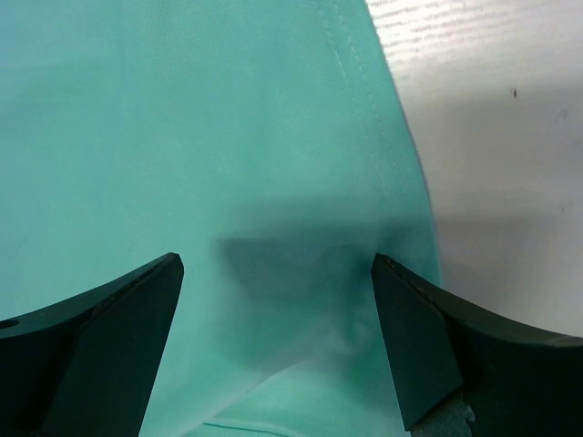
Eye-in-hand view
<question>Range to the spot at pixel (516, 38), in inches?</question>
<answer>Around 4.3 in.</answer>
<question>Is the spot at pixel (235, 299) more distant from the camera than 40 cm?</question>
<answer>No.</answer>
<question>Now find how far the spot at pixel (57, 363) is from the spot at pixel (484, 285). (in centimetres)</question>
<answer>Looks like 14.1 cm.</answer>
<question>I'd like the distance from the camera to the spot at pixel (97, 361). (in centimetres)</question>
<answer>It's 8.5 cm away.</answer>
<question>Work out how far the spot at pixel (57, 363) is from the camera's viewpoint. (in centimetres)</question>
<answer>Approximately 7.1 cm.</answer>
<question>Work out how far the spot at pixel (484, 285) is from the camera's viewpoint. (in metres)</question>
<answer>Looks like 0.140 m.</answer>
